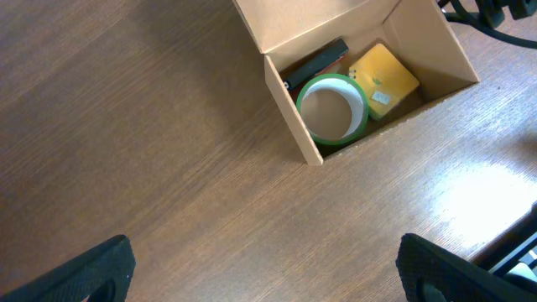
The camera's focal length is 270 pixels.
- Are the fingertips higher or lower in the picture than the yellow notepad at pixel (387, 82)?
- Lower
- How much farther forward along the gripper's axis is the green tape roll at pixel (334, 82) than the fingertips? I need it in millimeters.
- 284 mm
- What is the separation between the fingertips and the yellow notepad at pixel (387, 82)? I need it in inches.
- 13 in
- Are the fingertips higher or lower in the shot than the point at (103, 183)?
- Lower
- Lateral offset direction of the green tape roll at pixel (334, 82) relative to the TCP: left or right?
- Right
